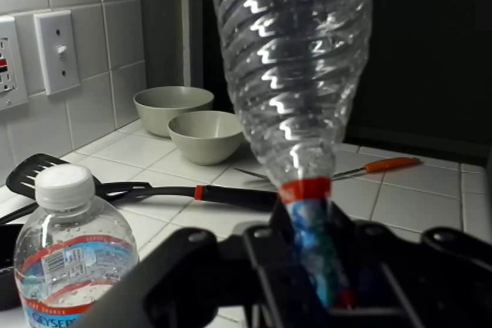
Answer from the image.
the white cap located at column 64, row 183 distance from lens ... 21.4 cm
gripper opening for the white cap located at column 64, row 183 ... 2.8 cm
